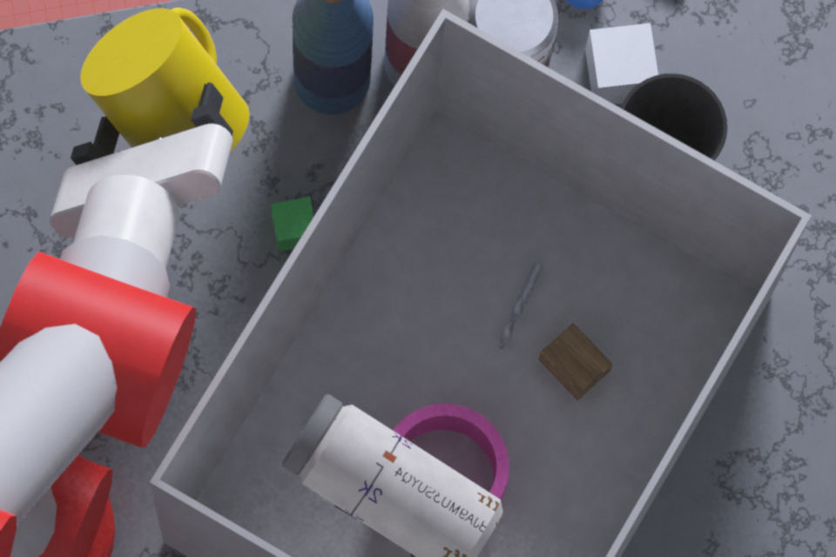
> Based on this photo, what's the distance between the block seen at (575,361) and the jar seen at (391,484)?
0.8 feet
> Say how far the surface at (200,332) is from the mug seen at (158,77).
0.8 feet
> What's the length of the vector from the surface at (703,269) to the surface at (320,70)?
1.1 feet
> Camera distance of the block seen at (575,361)?
8.5 feet
